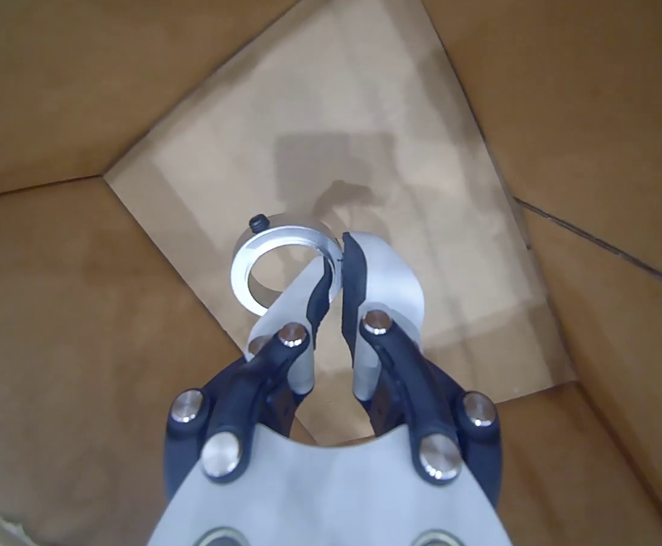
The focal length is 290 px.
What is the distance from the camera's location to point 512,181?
138 mm

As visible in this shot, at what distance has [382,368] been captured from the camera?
0.080 metres

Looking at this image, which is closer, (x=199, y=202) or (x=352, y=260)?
(x=352, y=260)

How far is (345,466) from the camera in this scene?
0.194 feet

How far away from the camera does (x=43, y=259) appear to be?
144 mm

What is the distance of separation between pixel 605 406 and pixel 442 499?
0.175 m

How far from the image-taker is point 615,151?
0.060m

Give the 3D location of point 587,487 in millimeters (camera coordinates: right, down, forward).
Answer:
(143, 121, 147)

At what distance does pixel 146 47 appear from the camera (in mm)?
103

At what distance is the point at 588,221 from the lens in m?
0.087

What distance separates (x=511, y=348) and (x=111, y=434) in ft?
0.786

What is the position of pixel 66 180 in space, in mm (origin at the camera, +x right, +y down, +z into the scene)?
(-162, -56, 168)

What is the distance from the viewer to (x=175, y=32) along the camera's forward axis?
0.104m

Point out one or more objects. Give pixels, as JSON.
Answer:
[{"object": "metal ring", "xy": [242, 272]}]

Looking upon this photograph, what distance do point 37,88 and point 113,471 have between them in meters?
0.165

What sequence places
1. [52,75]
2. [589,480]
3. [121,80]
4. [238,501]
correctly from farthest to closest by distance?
[589,480]
[121,80]
[52,75]
[238,501]

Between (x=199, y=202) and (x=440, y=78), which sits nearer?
(x=440, y=78)

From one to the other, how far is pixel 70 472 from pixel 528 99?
23.1 centimetres
